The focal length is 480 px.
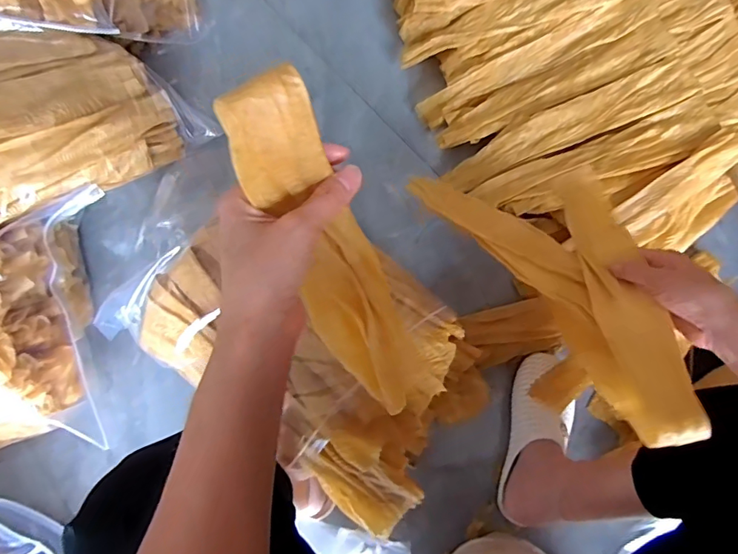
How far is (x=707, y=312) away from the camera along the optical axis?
1.295 ft

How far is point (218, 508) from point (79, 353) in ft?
1.760

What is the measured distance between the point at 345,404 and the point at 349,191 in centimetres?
29.4

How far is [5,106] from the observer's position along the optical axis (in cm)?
61.6

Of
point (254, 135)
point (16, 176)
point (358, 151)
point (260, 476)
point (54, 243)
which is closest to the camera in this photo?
point (254, 135)

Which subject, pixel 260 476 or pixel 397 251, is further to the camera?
pixel 397 251

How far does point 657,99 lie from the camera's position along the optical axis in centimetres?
71.0

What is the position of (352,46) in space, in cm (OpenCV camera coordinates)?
(-3.1, -42.5, 88.5)

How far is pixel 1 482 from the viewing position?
71.3cm

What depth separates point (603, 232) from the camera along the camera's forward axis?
0.518 meters

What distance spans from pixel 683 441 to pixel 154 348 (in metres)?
0.582

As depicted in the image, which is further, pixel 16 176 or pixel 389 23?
pixel 389 23

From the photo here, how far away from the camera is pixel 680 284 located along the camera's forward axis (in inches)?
16.25

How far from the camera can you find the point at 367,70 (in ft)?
2.864

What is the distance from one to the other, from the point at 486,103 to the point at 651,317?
1.634 ft

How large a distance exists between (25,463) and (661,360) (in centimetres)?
85.4

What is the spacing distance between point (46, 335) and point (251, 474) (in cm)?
55.7

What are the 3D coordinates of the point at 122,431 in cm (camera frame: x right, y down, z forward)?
(-36.6, 23.0, 71.1)

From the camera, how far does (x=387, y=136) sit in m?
0.849

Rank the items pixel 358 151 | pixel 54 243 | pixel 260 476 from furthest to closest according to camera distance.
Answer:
pixel 358 151, pixel 54 243, pixel 260 476

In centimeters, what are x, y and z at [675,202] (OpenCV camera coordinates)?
(45.2, -11.0, 70.6)

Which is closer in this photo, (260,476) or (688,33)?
(260,476)

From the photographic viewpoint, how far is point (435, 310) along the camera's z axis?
24.82 inches
